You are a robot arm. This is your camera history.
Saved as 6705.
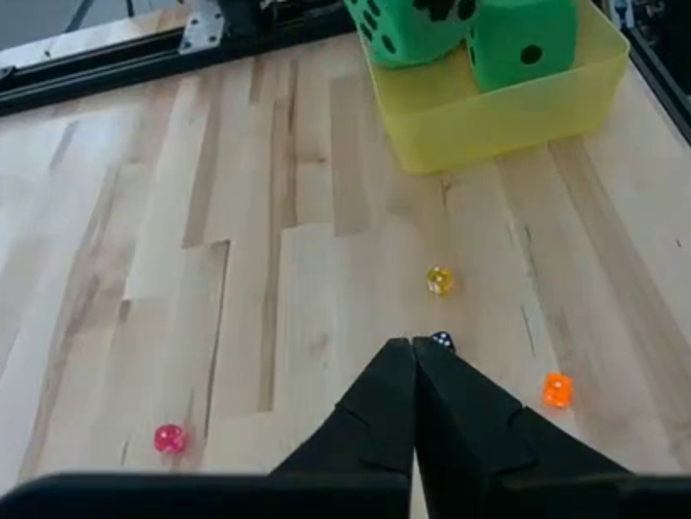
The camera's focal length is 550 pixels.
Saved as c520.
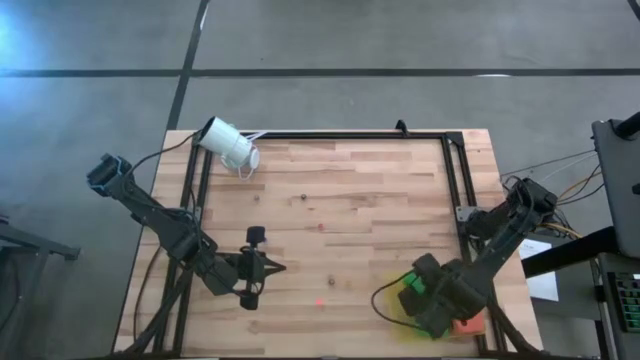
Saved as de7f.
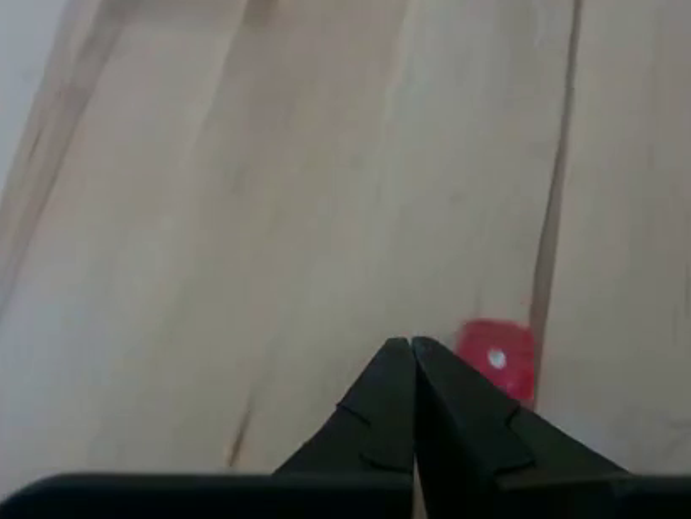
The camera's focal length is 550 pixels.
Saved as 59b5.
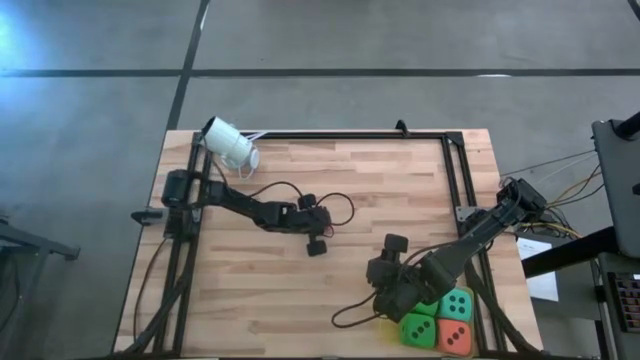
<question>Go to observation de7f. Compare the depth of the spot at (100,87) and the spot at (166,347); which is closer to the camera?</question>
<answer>spot at (166,347)</answer>
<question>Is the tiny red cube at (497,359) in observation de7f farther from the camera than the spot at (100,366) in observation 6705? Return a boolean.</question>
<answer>False</answer>
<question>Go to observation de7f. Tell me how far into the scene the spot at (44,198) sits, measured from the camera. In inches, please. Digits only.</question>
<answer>5.0</answer>
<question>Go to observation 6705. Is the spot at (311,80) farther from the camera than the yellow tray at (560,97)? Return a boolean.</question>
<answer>True</answer>
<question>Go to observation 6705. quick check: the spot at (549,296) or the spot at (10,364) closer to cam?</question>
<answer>spot at (549,296)</answer>
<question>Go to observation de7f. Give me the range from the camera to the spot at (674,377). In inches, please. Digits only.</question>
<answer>3.8</answer>
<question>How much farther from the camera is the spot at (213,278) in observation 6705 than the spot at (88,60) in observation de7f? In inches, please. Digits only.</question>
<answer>11.4</answer>
